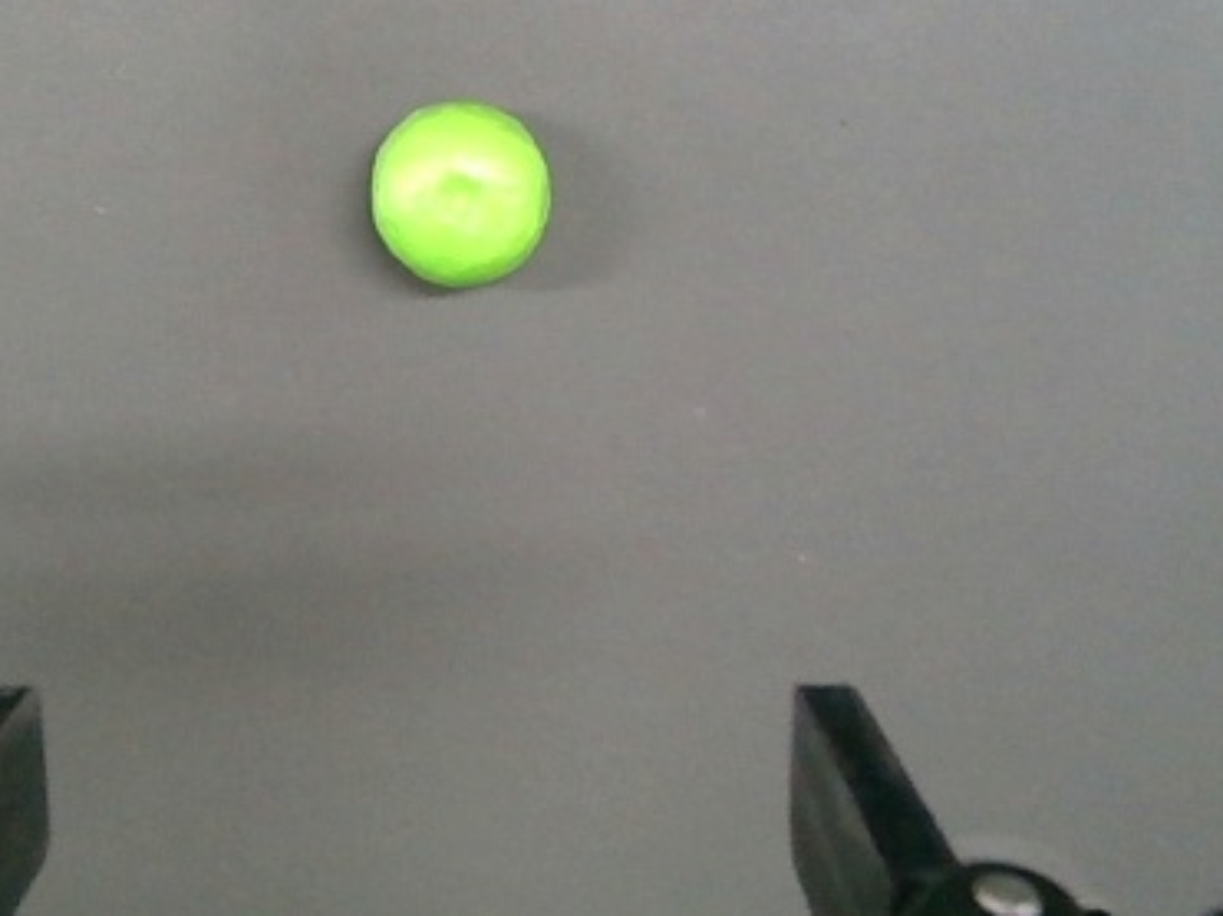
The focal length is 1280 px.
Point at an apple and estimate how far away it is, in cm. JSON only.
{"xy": [463, 192], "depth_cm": 51.5}
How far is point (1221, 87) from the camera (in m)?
0.57
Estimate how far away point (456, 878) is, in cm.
63.9
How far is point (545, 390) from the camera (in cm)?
60.0
